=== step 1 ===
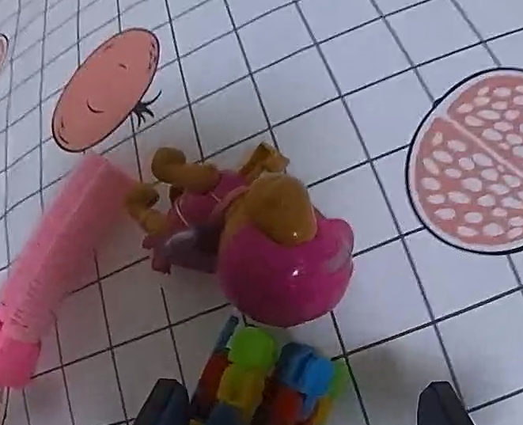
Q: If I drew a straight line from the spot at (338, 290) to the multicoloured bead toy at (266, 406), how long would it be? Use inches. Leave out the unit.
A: 1.5
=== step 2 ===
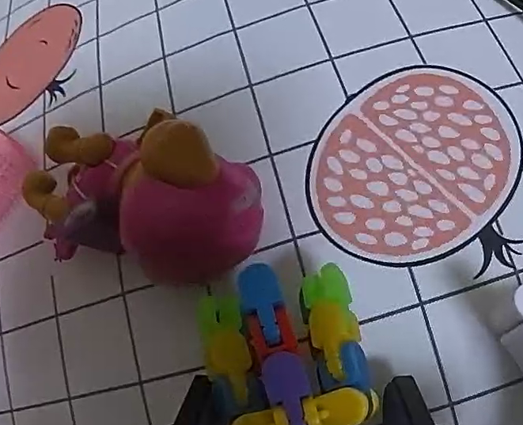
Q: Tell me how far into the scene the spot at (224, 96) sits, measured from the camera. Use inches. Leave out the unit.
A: 6.6
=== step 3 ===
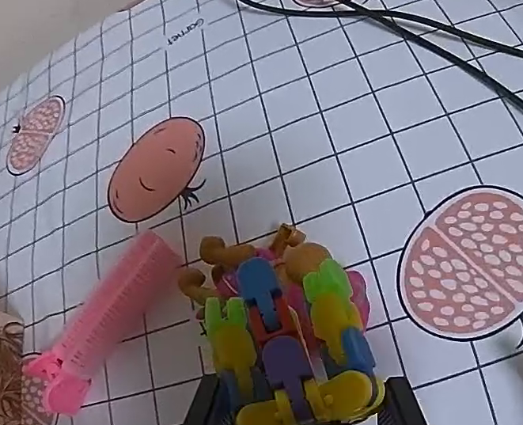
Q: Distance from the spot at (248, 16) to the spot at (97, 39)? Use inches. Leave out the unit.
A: 5.7
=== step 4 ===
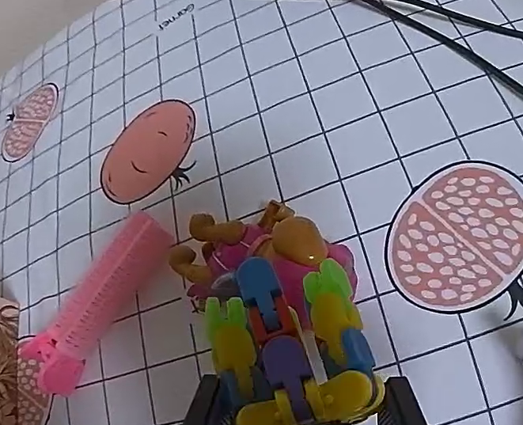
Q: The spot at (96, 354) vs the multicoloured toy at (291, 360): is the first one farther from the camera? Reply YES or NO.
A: YES
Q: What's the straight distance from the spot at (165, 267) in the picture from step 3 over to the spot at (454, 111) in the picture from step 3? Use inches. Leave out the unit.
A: 6.3
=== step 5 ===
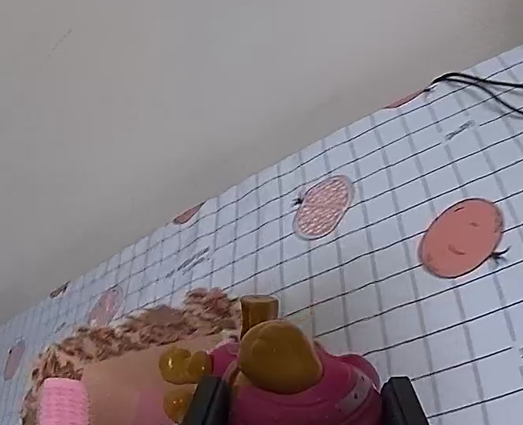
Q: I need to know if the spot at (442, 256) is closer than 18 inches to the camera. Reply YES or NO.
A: YES
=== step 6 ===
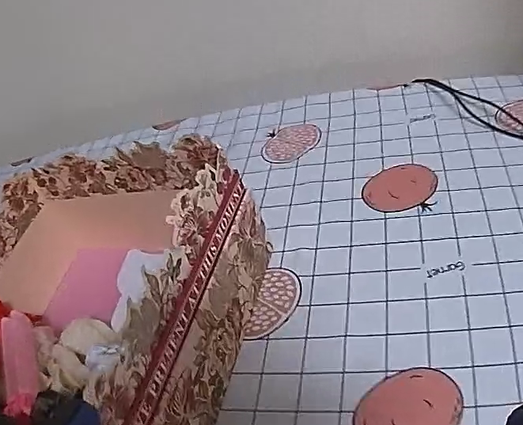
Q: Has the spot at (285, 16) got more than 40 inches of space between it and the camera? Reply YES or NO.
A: NO
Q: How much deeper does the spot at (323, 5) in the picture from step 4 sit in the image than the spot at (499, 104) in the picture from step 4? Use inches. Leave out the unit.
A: 2.8
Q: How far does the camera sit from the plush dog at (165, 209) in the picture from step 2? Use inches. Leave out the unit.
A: 4.6
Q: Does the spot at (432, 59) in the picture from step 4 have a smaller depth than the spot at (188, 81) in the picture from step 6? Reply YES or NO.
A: YES
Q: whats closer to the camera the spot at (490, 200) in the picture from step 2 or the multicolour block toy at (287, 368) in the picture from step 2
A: multicolour block toy at (287, 368) in the picture from step 2
